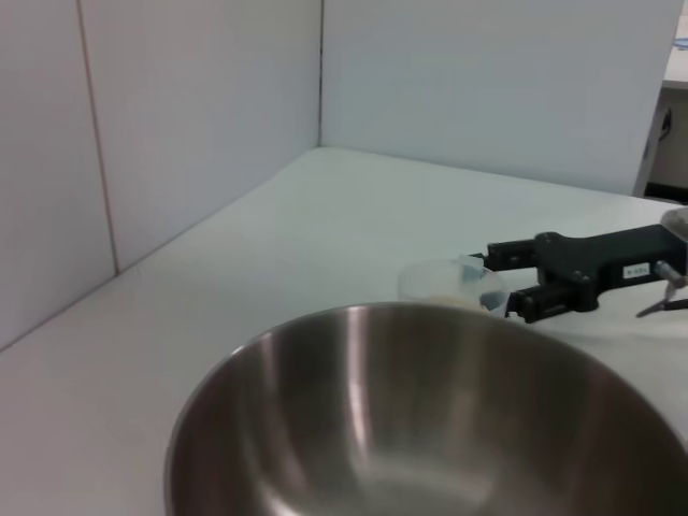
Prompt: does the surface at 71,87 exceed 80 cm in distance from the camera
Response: No

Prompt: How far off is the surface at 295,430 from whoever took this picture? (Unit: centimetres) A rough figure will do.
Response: 36 cm

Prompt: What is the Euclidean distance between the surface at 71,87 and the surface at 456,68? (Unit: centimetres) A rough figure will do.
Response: 46 cm

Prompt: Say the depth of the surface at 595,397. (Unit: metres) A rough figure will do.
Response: 0.33 m

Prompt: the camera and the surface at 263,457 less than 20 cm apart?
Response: No

